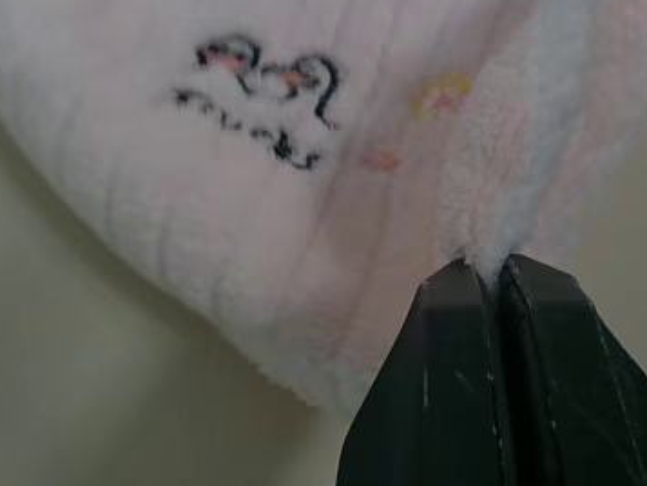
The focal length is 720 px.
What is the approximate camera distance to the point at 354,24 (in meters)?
0.159

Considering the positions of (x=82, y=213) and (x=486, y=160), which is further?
(x=82, y=213)

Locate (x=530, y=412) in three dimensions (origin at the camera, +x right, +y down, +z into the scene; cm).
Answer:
(2.0, 1.6, 6.7)

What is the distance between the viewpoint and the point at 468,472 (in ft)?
0.194

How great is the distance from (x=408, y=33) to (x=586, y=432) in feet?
0.375

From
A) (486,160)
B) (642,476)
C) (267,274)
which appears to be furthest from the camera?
(267,274)

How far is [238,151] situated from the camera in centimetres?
14.6

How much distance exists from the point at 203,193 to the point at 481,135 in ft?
0.206

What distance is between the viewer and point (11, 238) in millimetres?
150

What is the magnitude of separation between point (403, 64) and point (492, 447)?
0.108 m

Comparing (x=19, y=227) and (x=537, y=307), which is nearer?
(x=537, y=307)

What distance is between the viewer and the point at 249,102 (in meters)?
0.152

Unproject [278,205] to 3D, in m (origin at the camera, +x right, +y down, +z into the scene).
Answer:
(-0.008, -0.007, 0.139)

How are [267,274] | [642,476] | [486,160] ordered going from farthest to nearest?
[267,274] > [486,160] > [642,476]

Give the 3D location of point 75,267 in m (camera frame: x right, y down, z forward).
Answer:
(-0.047, 0.005, 0.145)

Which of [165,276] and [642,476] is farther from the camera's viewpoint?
[165,276]

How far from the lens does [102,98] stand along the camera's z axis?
5.98 inches

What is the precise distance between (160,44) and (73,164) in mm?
33

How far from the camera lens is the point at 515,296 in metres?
0.080

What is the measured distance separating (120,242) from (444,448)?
0.316 ft

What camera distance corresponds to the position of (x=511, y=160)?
0.094 m

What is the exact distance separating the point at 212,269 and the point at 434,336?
0.231ft

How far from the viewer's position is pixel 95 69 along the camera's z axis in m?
0.156
